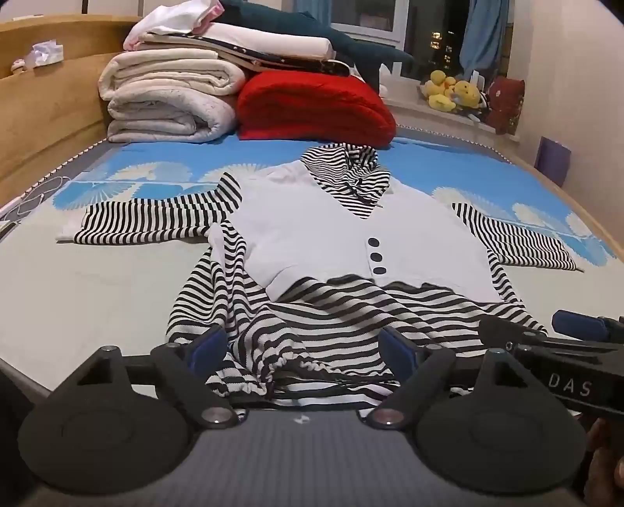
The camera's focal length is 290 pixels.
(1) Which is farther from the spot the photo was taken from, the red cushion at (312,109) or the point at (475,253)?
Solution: the red cushion at (312,109)
